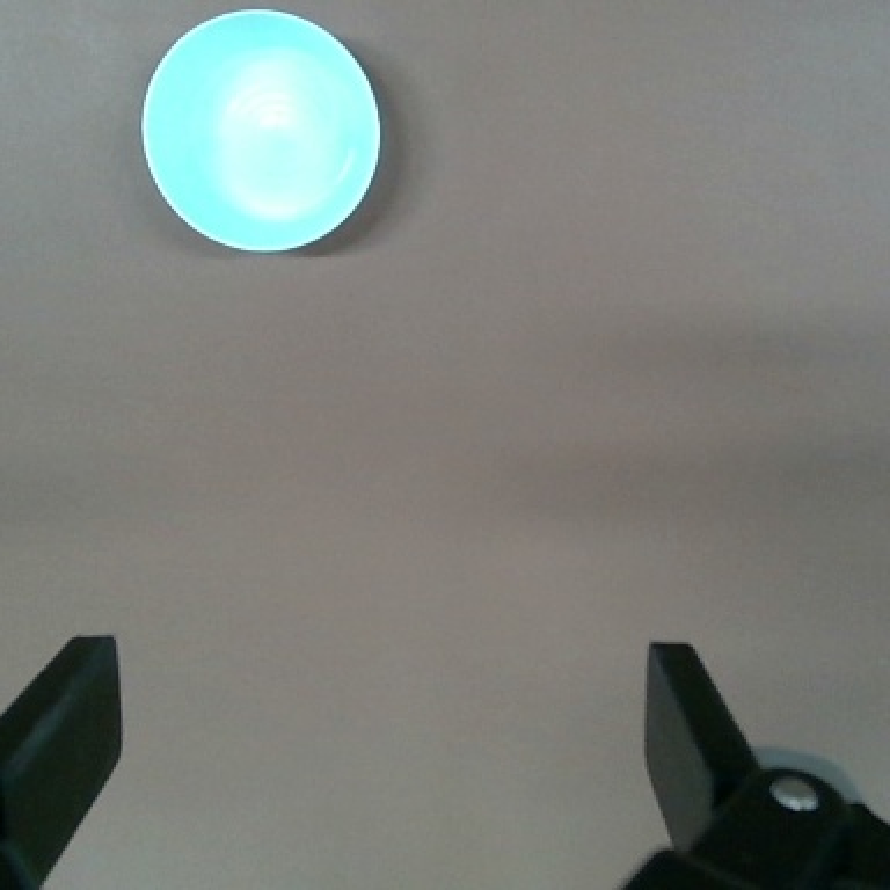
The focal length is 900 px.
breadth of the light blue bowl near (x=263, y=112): 122 millimetres
